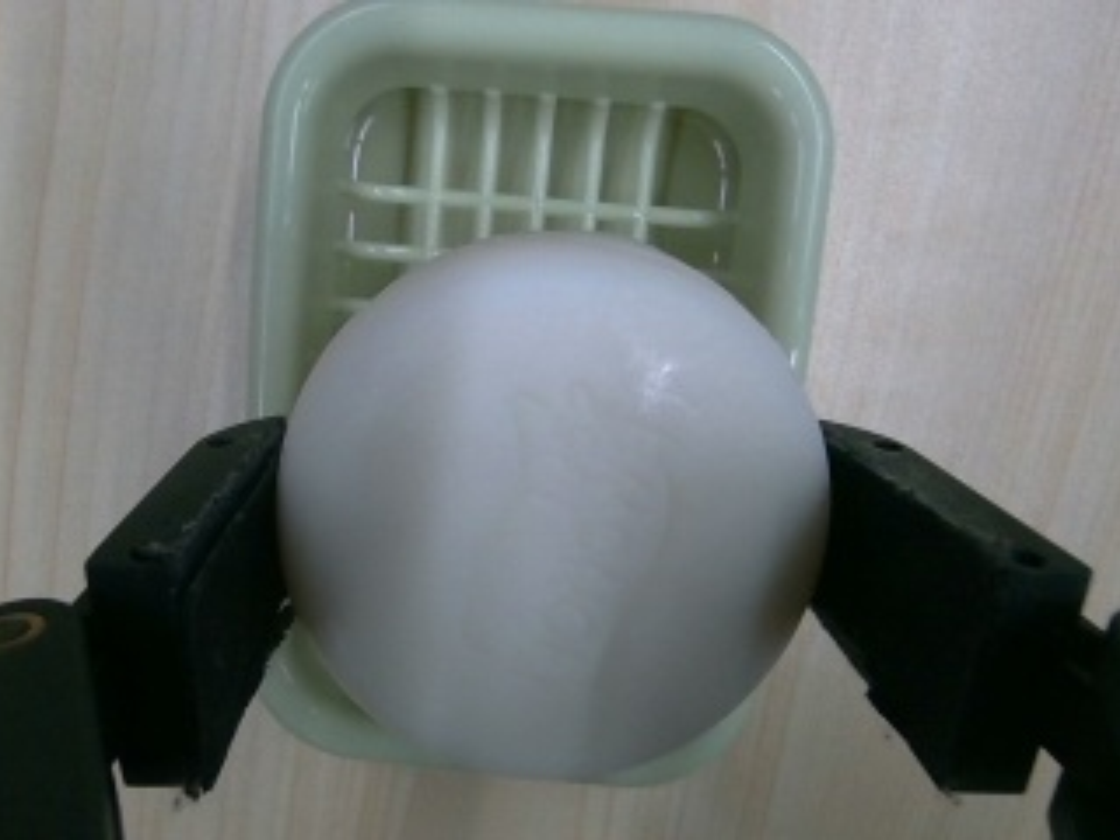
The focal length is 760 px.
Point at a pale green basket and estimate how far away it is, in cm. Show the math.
Location: (474, 120)
Endpoints: (260, 208), (824, 208)
Apparent size = 824 − 260 = 564 px
Physical size ≈ 8.4 cm
Depth = focal length × physical size ÷ apparent size = 760 × 8.4 ÷ 564 = 11.3 cm
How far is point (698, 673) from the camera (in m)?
0.077
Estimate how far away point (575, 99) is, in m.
0.122
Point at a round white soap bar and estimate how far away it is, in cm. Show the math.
Location: (554, 460)
Endpoints: (281, 507), (824, 507)
Apparent size = 824 − 281 = 543 px
Physical size ≈ 5.7 cm
Depth = focal length × physical size ÷ apparent size = 760 × 5.7 ÷ 543 = 8.0 cm
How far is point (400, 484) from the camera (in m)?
0.075
